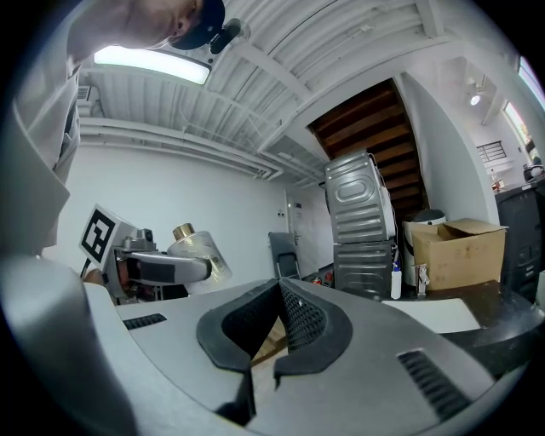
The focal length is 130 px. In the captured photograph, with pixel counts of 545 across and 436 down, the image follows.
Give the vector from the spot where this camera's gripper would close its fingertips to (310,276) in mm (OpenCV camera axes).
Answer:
(777, 1347, 2675)

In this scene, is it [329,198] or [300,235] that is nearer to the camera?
[329,198]

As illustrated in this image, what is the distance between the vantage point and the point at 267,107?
135.5 centimetres

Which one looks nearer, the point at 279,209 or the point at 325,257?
the point at 279,209

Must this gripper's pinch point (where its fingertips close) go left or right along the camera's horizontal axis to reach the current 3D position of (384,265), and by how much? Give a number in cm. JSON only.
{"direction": "right", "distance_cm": 81.8}

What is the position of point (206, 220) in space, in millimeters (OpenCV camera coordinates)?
(-1008, 68, 1694)

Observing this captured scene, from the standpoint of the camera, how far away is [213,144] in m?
1.487

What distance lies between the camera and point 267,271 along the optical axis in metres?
2.138

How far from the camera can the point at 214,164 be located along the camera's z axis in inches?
76.13

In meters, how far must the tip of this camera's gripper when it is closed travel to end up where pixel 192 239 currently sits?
0.107

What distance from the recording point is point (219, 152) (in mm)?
1698

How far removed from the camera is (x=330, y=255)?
354.8cm

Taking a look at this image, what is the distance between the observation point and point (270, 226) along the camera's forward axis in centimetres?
241.0

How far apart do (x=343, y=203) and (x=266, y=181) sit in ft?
5.991

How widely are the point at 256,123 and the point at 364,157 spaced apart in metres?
1.488

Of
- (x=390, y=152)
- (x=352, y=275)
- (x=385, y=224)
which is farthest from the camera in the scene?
(x=390, y=152)

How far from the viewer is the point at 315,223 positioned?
335.4cm

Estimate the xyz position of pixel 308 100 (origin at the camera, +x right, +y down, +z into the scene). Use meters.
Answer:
(0.334, -1.237, 1.069)

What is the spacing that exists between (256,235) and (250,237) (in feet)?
0.395

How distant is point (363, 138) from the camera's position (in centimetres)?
142.9

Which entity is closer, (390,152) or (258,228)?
(390,152)

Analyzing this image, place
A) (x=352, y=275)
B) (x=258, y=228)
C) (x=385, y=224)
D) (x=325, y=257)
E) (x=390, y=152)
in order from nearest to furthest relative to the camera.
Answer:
1. (x=385, y=224)
2. (x=352, y=275)
3. (x=390, y=152)
4. (x=258, y=228)
5. (x=325, y=257)

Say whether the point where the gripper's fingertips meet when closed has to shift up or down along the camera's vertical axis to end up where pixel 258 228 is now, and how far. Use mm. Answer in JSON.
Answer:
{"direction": "down", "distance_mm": 166}

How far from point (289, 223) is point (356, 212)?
5.971ft

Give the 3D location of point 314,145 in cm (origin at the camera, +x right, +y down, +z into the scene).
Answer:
(57.5, -109.5, 179.0)

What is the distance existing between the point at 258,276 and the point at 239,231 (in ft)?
2.660

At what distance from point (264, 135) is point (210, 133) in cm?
82.5
